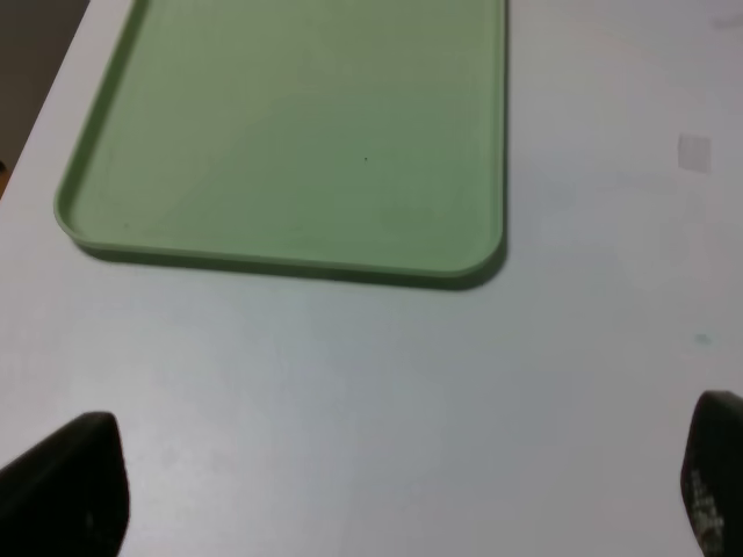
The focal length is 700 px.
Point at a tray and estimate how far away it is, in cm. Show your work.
Location: (310, 138)
Endpoints: (80, 138), (502, 143)
Apparent size = √((502 − 80)² + (143 − 138)²) = 422 px
Physical size ≈ 26.3 cm
Distance from the camera = focal length × physical size ÷ apparent size = 700 × 26.3 ÷ 422 = 43.6 cm
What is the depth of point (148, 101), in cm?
46.5
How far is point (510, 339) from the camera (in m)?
0.375
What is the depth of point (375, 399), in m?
0.359
